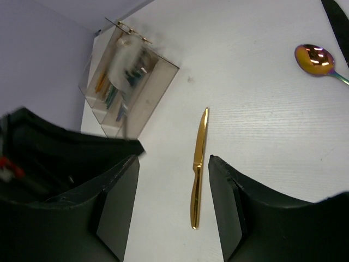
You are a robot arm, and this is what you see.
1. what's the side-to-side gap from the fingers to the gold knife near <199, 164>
4.7 centimeters right
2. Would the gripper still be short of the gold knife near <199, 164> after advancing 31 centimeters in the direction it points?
nope
